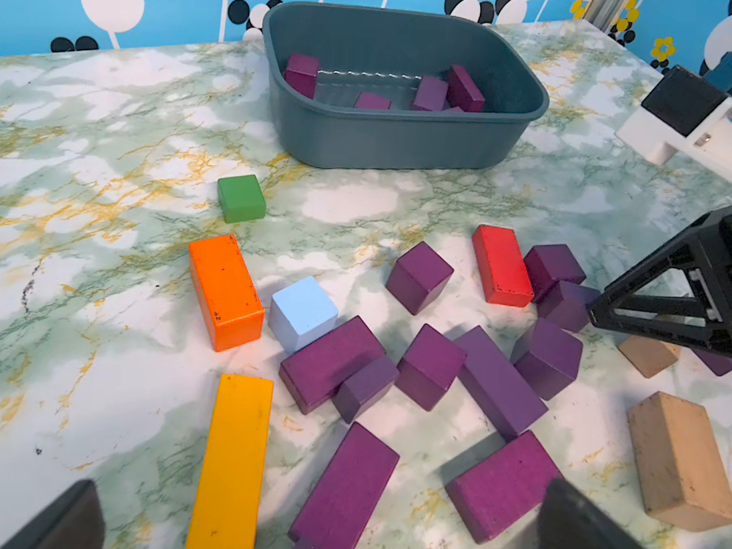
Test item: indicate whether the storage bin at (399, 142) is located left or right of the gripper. Easy: right.
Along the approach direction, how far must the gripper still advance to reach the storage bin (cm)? Roughly 29.6cm.
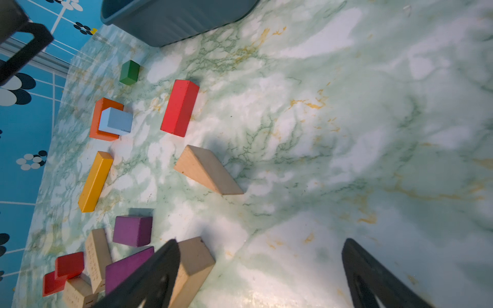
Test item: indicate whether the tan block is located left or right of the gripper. Easy: left.
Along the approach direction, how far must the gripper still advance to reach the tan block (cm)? Roughly 2.2cm.
